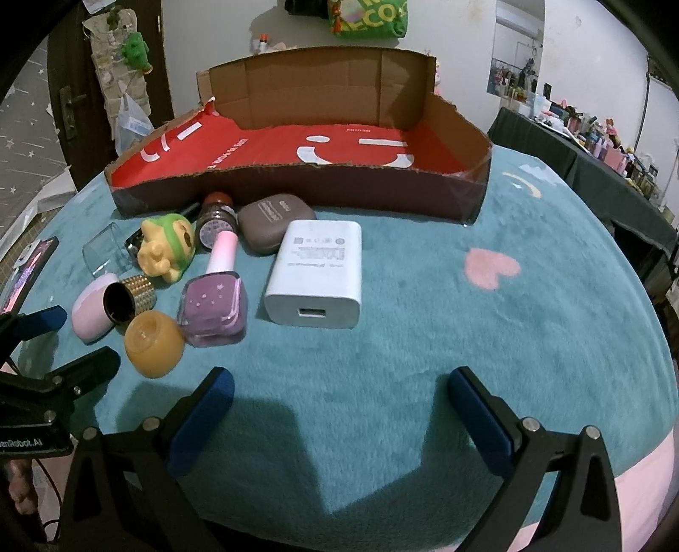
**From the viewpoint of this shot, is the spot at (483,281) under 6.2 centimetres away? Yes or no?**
No.

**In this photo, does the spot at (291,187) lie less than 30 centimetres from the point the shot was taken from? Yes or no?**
Yes.

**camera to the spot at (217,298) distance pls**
12.0 centimetres.

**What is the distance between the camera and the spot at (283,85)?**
30.6 centimetres.

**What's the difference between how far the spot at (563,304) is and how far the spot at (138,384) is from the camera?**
3.5 centimetres.

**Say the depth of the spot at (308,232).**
14.2 centimetres.

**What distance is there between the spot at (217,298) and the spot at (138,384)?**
6.9 centimetres.

